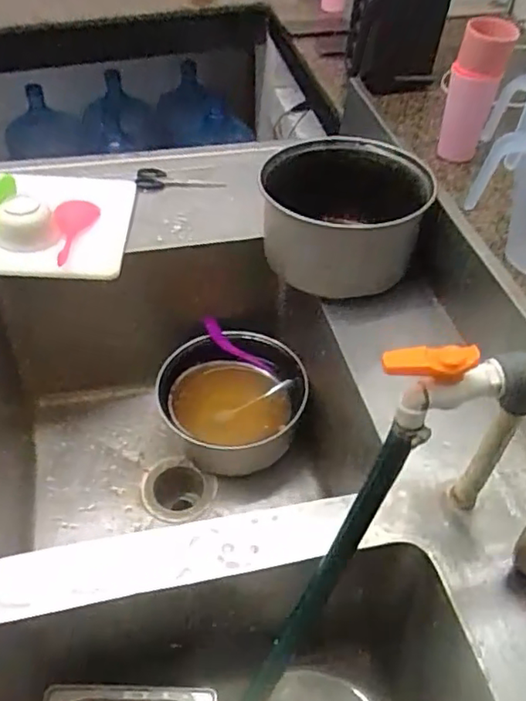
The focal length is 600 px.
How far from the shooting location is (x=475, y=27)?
36.19 inches

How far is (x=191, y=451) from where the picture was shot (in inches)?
40.20

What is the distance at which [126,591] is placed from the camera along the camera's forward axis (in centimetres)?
54.9

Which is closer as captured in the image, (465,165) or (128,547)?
(128,547)

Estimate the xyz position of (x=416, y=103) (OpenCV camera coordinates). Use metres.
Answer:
(0.326, -0.525, 1.280)

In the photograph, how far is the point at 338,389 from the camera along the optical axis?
995 mm

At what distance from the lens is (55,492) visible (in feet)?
3.155

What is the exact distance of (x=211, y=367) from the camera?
103.2cm

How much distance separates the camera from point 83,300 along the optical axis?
966 mm

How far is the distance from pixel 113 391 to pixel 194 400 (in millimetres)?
190

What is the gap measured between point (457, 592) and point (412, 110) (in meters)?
1.060

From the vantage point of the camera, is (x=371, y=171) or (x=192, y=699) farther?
(x=371, y=171)

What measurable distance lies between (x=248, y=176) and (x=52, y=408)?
0.550m

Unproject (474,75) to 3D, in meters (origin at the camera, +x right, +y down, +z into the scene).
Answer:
(0.345, -0.449, 0.987)

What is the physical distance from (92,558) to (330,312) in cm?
43.4

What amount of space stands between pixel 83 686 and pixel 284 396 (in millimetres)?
536

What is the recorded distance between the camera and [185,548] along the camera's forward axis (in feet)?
1.880

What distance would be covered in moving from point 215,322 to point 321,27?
920 mm

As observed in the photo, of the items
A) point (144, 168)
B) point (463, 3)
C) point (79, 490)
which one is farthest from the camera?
point (463, 3)

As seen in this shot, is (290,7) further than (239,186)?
Yes

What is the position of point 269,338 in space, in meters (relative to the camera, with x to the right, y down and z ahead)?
(0.010, -0.020, 1.009)

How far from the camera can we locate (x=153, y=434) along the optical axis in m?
1.043

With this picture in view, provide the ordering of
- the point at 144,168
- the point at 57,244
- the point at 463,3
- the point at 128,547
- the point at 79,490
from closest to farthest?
1. the point at 128,547
2. the point at 57,244
3. the point at 79,490
4. the point at 144,168
5. the point at 463,3
